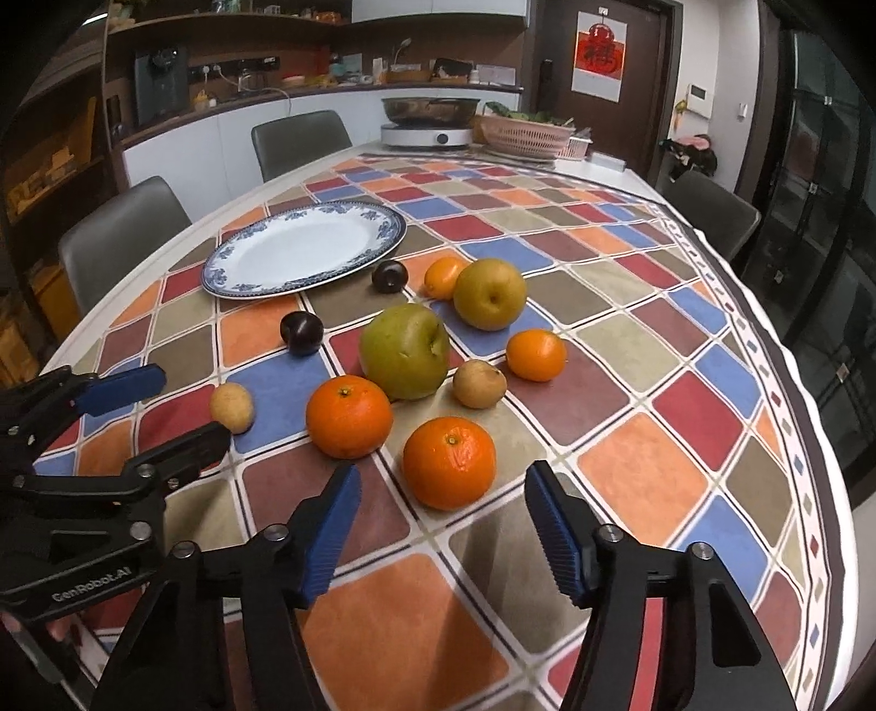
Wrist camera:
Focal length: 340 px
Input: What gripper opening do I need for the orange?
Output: Around 0.040 m, I'd say.
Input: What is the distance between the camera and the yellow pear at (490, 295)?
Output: I'd say 0.200 m.
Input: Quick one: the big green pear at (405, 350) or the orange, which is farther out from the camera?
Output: the big green pear
